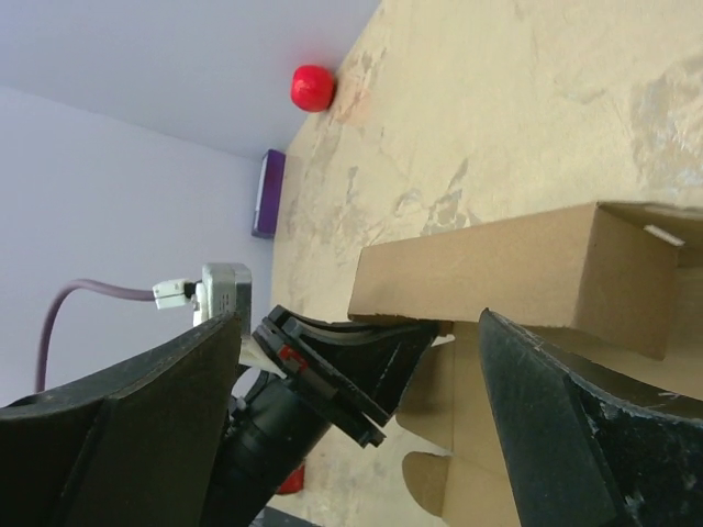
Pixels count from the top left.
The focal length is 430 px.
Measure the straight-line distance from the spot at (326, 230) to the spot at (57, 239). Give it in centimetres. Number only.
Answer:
49.0
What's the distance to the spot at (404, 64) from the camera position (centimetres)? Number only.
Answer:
53.2
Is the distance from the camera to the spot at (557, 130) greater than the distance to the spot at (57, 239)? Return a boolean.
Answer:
false
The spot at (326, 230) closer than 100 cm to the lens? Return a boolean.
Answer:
true
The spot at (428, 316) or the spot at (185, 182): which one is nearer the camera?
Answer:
spot at (428, 316)
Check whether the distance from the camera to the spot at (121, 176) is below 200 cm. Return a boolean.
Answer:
true
